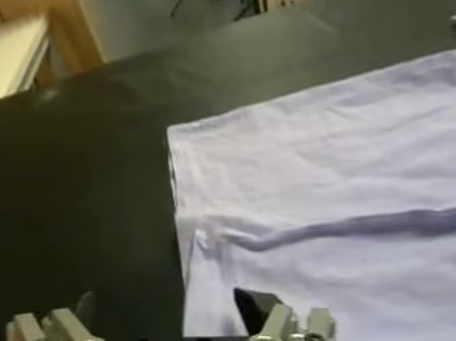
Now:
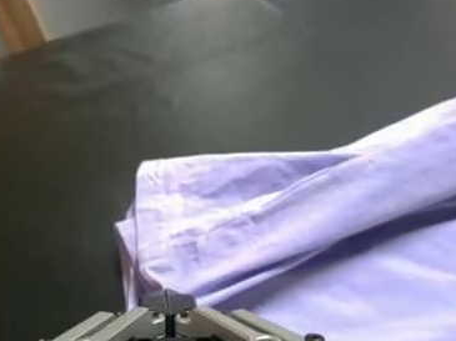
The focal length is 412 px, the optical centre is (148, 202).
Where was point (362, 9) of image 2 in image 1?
[424, 29]
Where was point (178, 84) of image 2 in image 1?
[232, 104]
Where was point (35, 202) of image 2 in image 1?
[94, 214]
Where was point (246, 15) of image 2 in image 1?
[302, 37]
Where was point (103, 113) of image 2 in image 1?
[159, 130]
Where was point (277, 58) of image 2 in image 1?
[334, 78]
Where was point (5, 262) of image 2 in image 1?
[65, 269]
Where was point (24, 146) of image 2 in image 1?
[84, 161]
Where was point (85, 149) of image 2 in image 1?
[142, 164]
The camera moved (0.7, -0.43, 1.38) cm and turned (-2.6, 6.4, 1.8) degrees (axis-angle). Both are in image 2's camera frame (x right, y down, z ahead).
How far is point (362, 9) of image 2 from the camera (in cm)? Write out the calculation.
Match in image 1: (424, 29)
Lens distortion: small
Corrected for the turn = (424, 29) rotated by (2.6, -6.4, -1.8) degrees = (361, 11)
Shift in y = 11 - 9 = 2 px, too small to triangulate
Depth by eye ≈ 45.3 cm
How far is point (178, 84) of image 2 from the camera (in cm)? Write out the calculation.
Match in image 1: (232, 104)
Lens distortion: small
Corrected for the turn = (232, 104) rotated by (2.6, -6.4, -1.8) degrees = (182, 84)
Shift in x = 182 - 178 = 4 px, too small to triangulate
Depth by eye ≈ 44.1 cm
